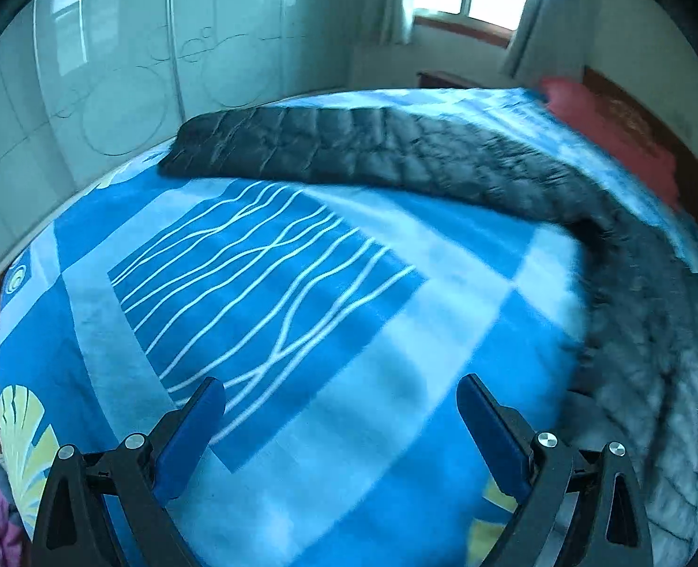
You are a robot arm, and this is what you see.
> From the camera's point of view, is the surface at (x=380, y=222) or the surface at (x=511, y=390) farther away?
The surface at (x=380, y=222)
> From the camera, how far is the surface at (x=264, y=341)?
About 0.142 m
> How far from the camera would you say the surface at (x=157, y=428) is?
About 0.067 m
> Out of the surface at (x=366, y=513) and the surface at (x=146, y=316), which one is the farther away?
The surface at (x=146, y=316)
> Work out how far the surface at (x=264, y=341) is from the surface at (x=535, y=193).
About 0.284 m
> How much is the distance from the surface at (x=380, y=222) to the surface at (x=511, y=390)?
About 0.141 m
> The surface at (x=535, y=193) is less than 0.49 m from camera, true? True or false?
True
